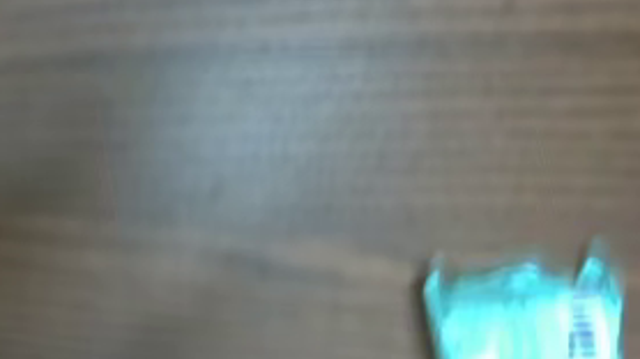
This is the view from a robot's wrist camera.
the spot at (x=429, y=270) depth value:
30 centimeters.
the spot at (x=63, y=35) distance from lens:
26 centimeters.
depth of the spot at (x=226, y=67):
28 centimeters.
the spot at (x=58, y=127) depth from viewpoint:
26 centimeters.
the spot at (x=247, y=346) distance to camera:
28 centimeters.
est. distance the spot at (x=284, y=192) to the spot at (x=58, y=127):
9 centimeters.
